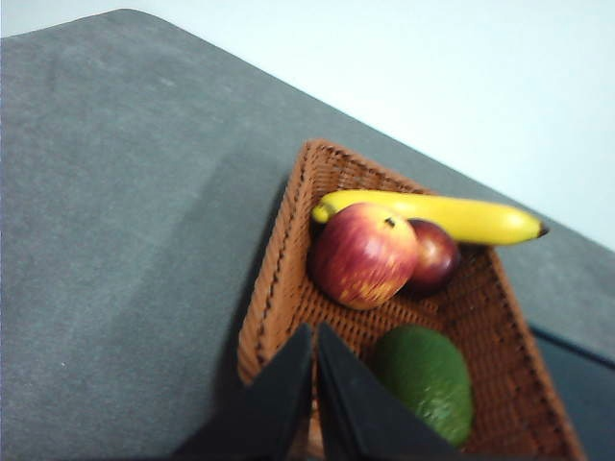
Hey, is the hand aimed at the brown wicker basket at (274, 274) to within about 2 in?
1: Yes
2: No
1
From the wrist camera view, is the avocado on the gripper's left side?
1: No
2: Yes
1
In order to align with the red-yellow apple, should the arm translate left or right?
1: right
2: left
1
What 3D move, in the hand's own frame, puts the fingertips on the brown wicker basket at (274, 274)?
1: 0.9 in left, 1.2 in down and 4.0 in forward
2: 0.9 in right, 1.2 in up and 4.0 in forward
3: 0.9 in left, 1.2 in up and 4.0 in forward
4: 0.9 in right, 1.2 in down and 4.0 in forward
1
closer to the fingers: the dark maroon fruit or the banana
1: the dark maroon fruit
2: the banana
1
